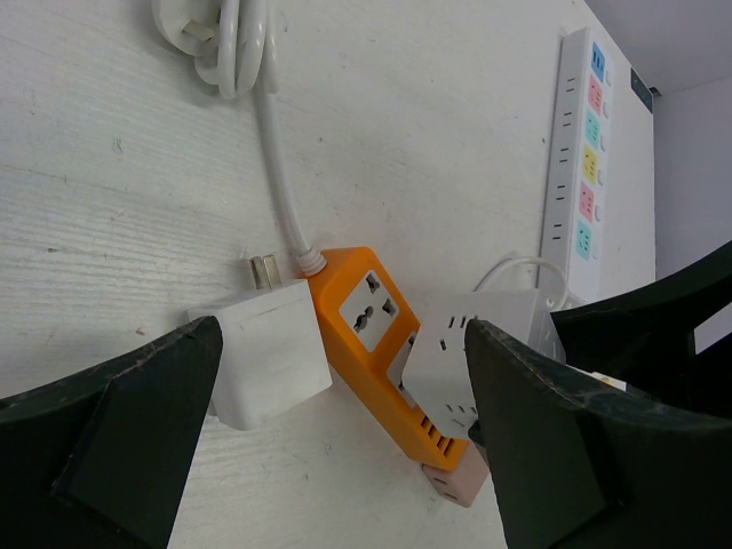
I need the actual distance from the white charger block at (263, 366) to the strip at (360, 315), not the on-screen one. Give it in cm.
6.4 cm.
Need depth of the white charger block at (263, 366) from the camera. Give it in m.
0.200 m.
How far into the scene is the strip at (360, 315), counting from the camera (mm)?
243 mm.
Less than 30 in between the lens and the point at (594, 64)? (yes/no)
Yes.
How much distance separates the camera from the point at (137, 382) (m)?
0.097 m.
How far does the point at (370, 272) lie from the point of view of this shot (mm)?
247 mm.
